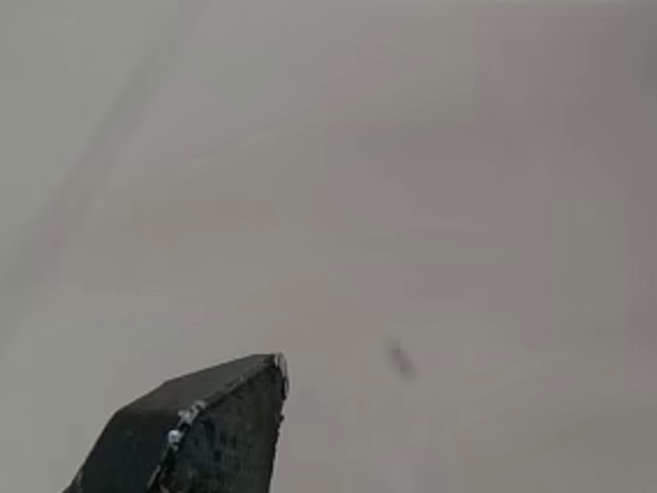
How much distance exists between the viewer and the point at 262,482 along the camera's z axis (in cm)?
9.6

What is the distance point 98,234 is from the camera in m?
0.208

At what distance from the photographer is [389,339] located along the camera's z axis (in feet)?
0.512

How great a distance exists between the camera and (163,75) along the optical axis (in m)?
0.240

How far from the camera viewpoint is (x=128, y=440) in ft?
0.242

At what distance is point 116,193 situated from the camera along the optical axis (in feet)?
0.707

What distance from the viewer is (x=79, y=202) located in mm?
217
